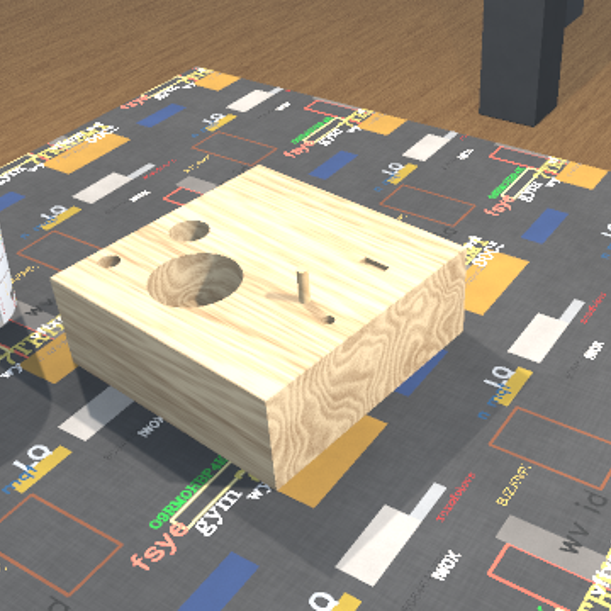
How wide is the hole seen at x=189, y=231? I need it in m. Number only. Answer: 0.022
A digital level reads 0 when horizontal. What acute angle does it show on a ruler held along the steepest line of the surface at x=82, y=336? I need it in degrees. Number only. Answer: 90
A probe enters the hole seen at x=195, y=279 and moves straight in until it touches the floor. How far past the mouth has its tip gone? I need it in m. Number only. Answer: 0.029
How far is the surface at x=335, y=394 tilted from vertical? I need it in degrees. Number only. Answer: 0
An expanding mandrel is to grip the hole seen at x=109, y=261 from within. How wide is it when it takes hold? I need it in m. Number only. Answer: 0.012
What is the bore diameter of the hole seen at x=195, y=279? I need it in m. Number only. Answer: 0.047
